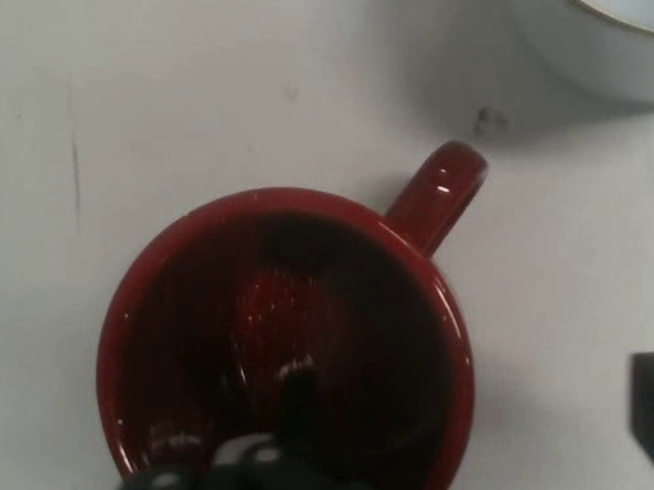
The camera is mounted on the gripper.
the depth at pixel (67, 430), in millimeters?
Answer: 308 mm
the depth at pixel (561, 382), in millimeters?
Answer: 270 mm
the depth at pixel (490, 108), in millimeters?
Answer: 276 mm
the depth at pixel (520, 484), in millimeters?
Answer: 272 mm
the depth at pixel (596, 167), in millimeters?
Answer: 269 mm
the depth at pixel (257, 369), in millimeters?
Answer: 233 mm
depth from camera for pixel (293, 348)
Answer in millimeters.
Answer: 234 mm
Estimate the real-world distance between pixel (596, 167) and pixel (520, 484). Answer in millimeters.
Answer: 109 mm
